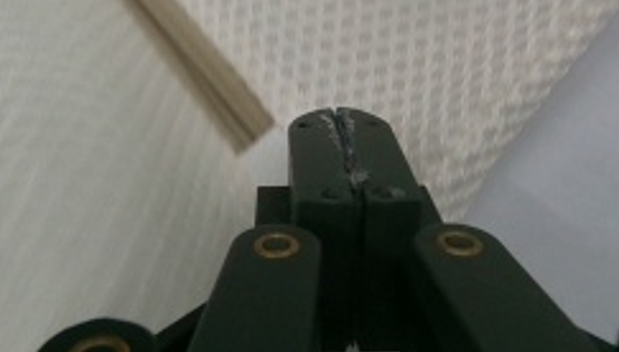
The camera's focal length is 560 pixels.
What's the camera's distance to point (x=564, y=187)?
1) 5.4 centimeters
2) 11.1 centimeters
Answer: 2) 11.1 centimeters
Point (x=360, y=159) vs point (x=434, y=24): is the first one farther from the camera?
1) Yes
2) No
Answer: 2) No
How far does the camera sit from point (x=62, y=105)?
1) 11.1 centimeters
2) 3.9 centimeters
3) 6.6 centimeters
Answer: 1) 11.1 centimeters
distance from camera to point (x=85, y=230)?
1) 9.9 centimeters
2) 17.7 centimeters
Answer: 1) 9.9 centimeters
